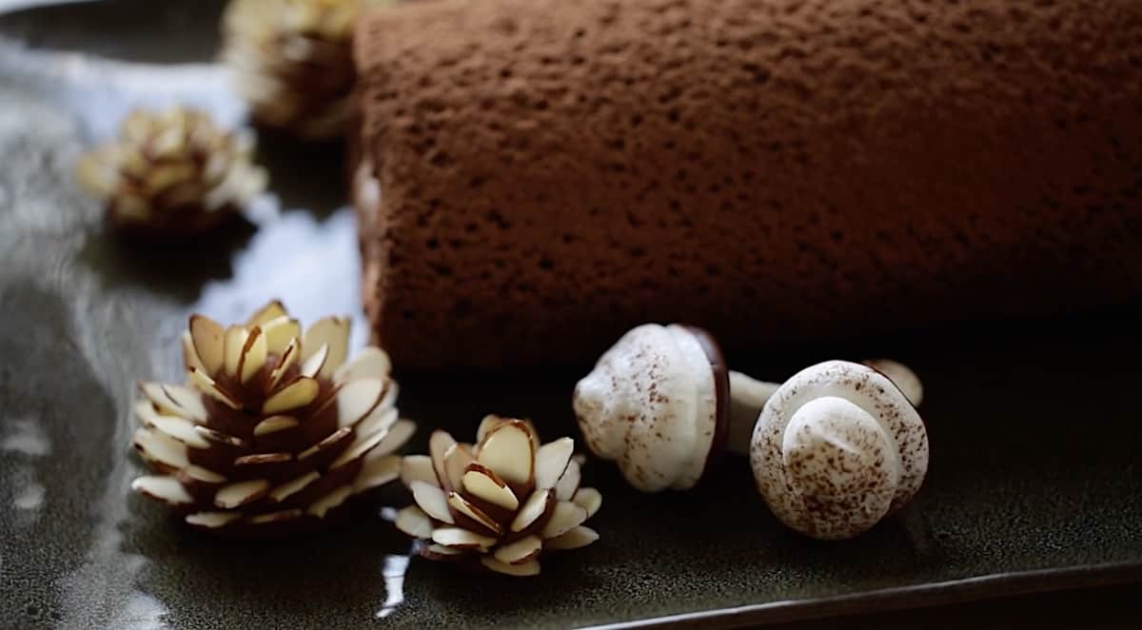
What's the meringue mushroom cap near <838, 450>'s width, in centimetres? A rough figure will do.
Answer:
3 centimetres.
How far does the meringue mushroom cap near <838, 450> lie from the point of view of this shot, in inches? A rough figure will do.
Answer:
14 inches.
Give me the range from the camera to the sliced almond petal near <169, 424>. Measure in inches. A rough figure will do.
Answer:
15 inches.
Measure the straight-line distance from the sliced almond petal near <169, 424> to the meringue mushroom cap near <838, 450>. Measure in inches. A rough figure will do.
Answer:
5 inches.
